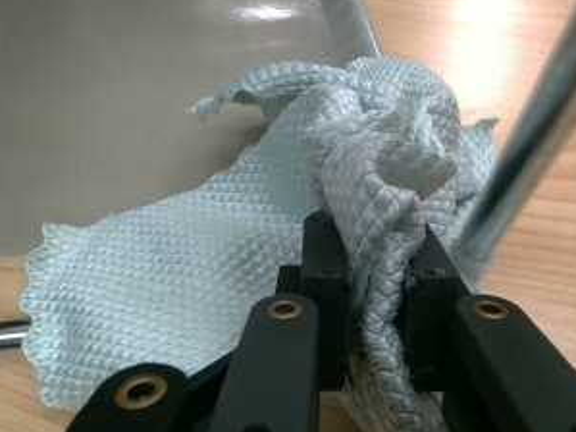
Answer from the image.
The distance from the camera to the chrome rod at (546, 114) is 6.7 cm.
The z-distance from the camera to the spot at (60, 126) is 17.5 cm.
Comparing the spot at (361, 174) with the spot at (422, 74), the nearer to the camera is the spot at (361, 174).
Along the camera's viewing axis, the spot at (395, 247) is 8.1 cm out.
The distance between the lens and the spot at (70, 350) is 9.8 cm.
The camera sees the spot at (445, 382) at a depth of 7.5 cm.
